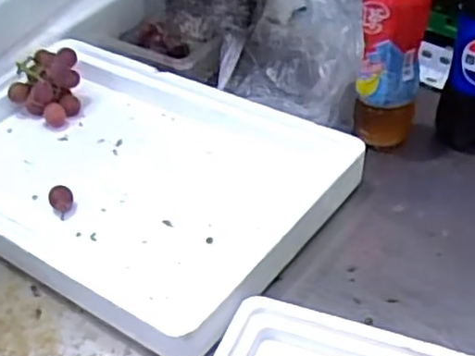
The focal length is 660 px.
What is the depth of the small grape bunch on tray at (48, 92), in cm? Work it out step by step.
Edges: (60, 49), (60, 127)
Actual size ≈ 9.5 cm
Size in the image = 127 − 49 = 78 px
Distance from the camera = focal length × actual size ÷ size in the image = 660 × 9.5 ÷ 78 = 80.4 cm
